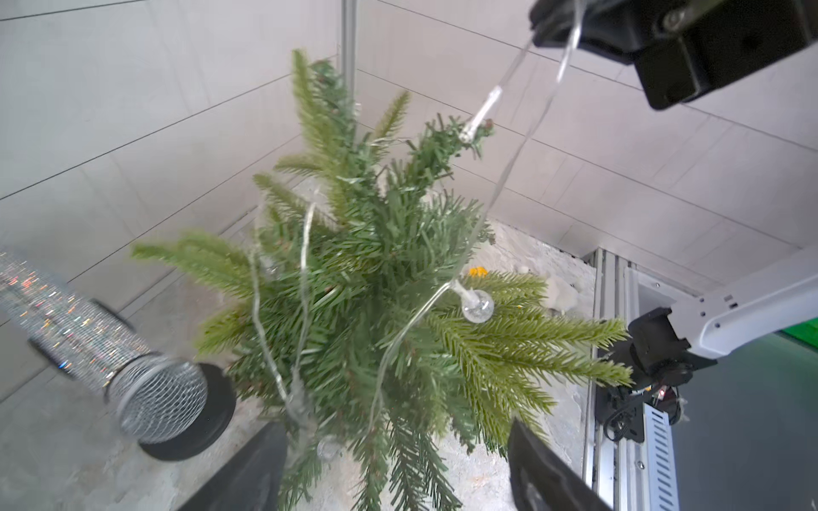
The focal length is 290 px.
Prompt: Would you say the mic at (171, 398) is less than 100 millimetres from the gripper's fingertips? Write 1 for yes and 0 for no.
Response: 0

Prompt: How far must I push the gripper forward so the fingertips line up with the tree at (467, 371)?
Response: About 0.075 metres.

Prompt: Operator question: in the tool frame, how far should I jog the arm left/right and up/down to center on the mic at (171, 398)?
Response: Left: 0.148 metres / down: 0.068 metres.

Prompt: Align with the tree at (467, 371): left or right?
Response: Right.

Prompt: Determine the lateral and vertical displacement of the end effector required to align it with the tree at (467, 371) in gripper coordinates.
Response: Right: 0.045 metres / down: 0.053 metres.

